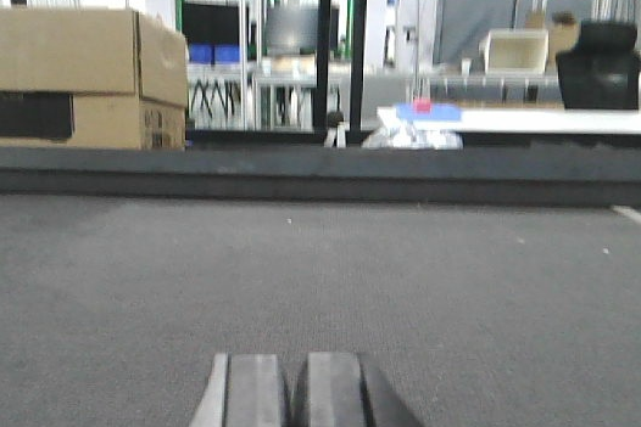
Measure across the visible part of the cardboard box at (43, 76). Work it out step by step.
Real size ≈ 20.6 cm
Opposite edges: (42, 145), (45, 8)
Size in the image = √((45 - 42)² + (145 - 8)²) = 137 px
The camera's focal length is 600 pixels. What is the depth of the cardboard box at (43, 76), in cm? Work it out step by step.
Depth = focal length · real size / size in the image = 600 · 20.6 / 137 = 90.2 cm
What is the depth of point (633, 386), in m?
0.439
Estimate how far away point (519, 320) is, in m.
0.540
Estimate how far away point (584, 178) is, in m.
0.890
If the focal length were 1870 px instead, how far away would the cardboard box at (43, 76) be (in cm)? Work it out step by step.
Depth = focal length · real size / size in the image = 1870 · 20.6 / 137 = 281.2 cm
